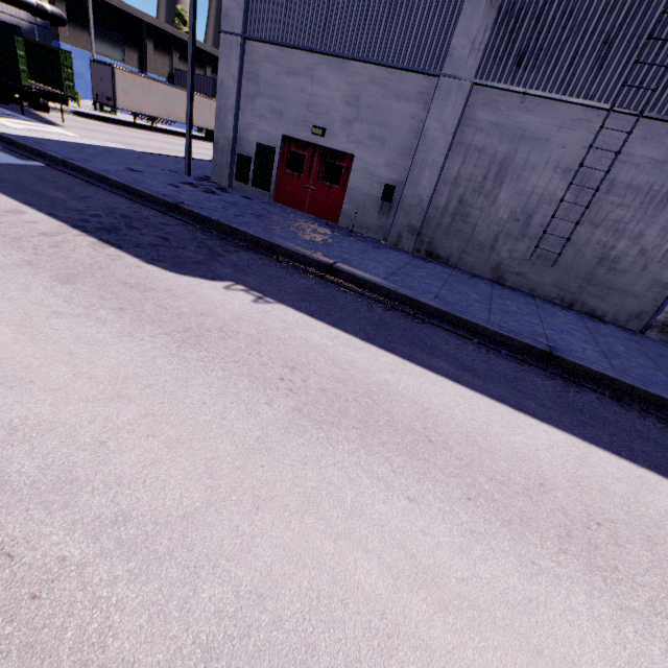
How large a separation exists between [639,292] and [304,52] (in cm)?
1263

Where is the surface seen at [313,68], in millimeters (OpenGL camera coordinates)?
(-671, 8755, -11008)

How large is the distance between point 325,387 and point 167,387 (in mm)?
1833

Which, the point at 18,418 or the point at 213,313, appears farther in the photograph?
the point at 213,313

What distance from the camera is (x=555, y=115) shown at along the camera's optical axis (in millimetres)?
8891

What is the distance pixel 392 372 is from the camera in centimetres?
505

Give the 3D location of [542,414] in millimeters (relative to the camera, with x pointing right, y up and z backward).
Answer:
(3142, -1220, -5039)

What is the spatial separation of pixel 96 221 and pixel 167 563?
25.5ft

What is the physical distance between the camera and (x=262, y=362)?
14.6 ft

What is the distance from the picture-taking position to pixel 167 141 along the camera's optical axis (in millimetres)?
26250

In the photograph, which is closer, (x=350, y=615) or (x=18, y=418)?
(x=350, y=615)

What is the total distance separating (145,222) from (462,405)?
8196 mm

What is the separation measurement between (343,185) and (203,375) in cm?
1014

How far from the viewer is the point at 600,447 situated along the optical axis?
15.4 ft

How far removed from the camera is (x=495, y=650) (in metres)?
2.28

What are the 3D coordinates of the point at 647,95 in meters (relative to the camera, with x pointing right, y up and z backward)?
(7.58, 5.76, -8.07)

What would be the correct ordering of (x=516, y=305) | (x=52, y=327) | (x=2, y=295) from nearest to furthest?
(x=52, y=327) < (x=2, y=295) < (x=516, y=305)

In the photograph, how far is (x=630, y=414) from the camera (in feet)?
18.8

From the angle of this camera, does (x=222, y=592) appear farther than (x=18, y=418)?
No

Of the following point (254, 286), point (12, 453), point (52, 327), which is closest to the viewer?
point (12, 453)

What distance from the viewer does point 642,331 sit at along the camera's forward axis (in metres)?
9.57

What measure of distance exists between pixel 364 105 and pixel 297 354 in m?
9.78

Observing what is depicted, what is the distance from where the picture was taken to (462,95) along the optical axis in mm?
9414
